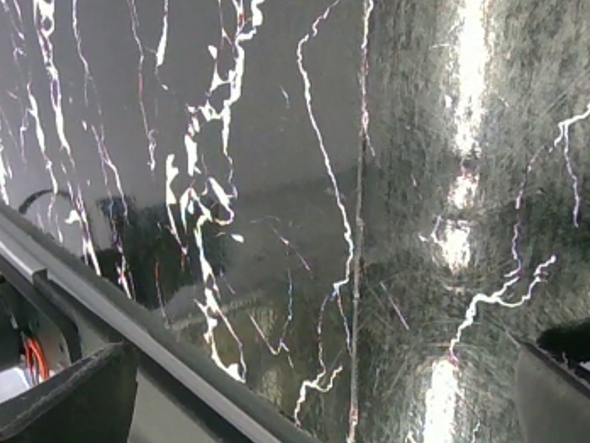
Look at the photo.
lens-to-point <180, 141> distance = 246 mm
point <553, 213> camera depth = 133 mm
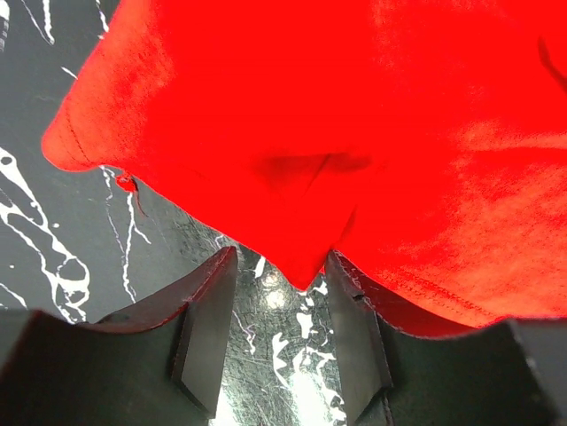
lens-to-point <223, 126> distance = 137 mm
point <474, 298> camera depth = 154 mm
